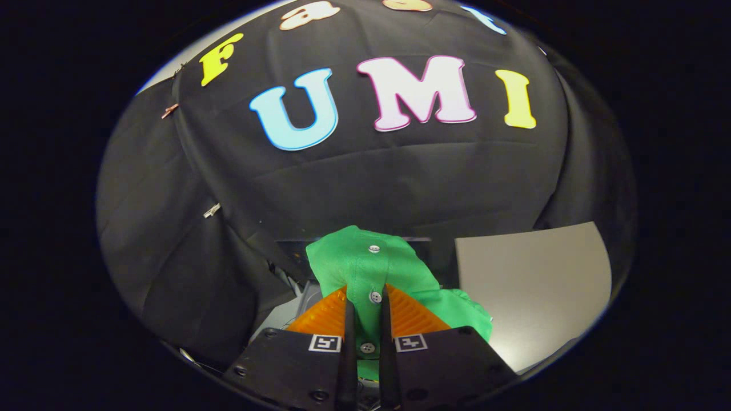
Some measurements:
Query: Going by depth from the camera, is the surface at x=222, y=185 the nearer one relative to the washing machine at x=288, y=311?
Result: yes
Query: Going by depth from the camera, is the surface at x=376, y=270 the nearer one relative to the surface at x=473, y=199?
Result: yes
Query: Going by depth from the camera, is the surface at x=342, y=329 the nearer one relative to the green buttoned garment at x=365, y=262?
Result: yes
Query: Going by depth from the camera, is the surface at x=288, y=227 the nearer one relative to the surface at x=458, y=146?
Result: no
Query: What is the depth value of the surface at x=423, y=230 (inches)? Tell me briefly.
Result: Close to 33 in.
